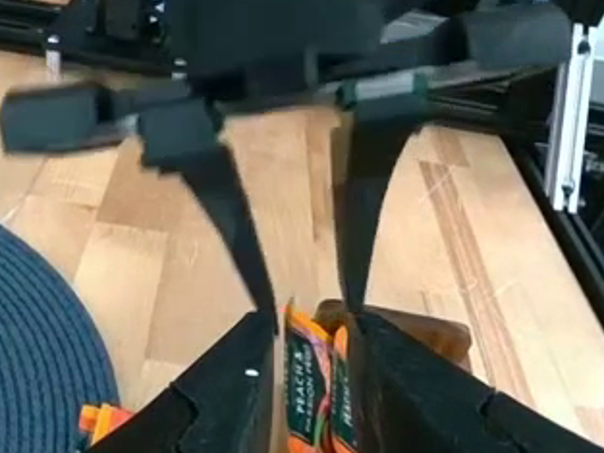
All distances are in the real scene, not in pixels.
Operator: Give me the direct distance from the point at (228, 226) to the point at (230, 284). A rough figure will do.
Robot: 6 inches.
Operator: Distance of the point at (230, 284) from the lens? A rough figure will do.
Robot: 14 inches.
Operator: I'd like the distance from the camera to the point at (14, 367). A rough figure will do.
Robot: 11 inches.
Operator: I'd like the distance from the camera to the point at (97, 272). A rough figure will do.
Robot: 14 inches.
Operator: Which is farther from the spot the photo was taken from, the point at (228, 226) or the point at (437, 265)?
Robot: The point at (437, 265).
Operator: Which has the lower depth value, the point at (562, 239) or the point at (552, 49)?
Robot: The point at (552, 49).
